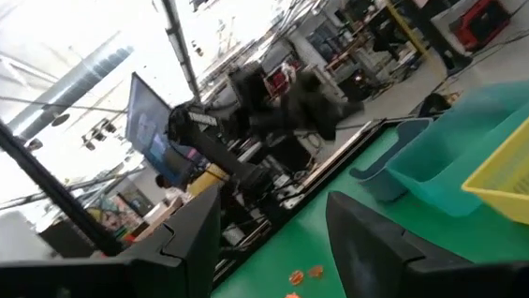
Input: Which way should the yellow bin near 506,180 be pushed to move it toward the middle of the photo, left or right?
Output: Left
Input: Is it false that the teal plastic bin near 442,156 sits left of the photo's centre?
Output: Yes
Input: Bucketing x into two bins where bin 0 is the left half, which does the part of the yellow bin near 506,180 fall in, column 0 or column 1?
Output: Column 1
